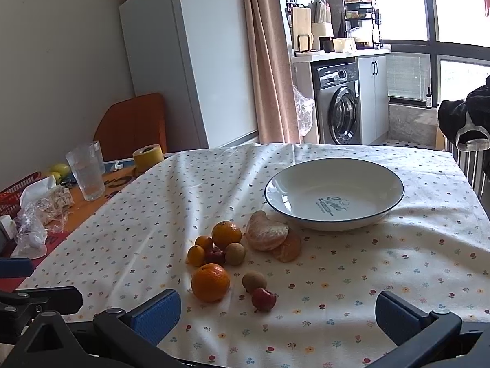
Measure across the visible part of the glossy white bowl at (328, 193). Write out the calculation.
Physical size ≈ 20.2 cm
Opposite edges: (264, 194), (403, 194)
Size in the image = 403 − 264 = 139 px
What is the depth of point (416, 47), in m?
2.291
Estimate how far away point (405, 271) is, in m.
0.323
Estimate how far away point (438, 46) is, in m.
2.154
